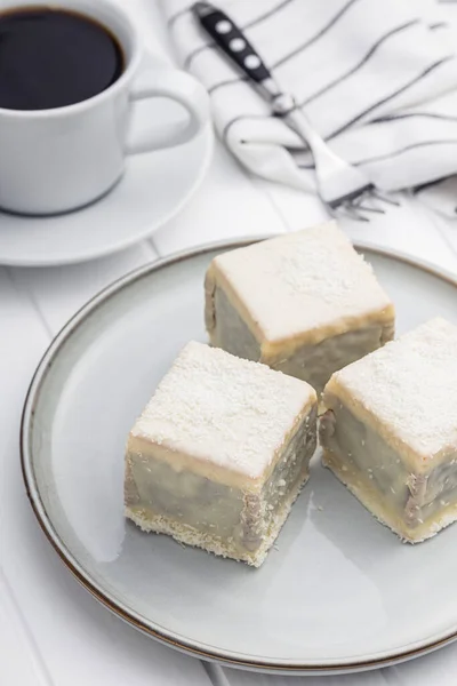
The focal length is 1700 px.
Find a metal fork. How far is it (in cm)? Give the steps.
Position in the image: (328, 164)
Edges: (264, 80), (368, 220)
Size in pixels = √((368 − 264)² + (220 − 80)²) = 174 px
Real size ≈ 7.9 cm
Depth = focal length × real size / size in pixels = 1700 × 7.9 / 174 = 77.2 cm
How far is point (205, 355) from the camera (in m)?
0.64
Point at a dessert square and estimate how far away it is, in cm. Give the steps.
Position in the image: (221, 454)
Edges: (189, 543), (255, 363)
Size in pixels = √((255 − 189)² + (543 − 363)²) = 192 px
Real size ≈ 7.1 cm
Depth = focal length × real size / size in pixels = 1700 × 7.1 / 192 = 62.9 cm
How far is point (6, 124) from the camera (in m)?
0.69
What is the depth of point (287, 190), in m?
0.79
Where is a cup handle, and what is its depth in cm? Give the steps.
Position in the image: (178, 94)
Edges: (149, 151), (185, 73)
Size in pixels = √((185 − 149)² + (151 − 73)²) = 86 px
Real size ≈ 3.7 cm
Depth = focal length × real size / size in pixels = 1700 × 3.7 / 86 = 73.1 cm
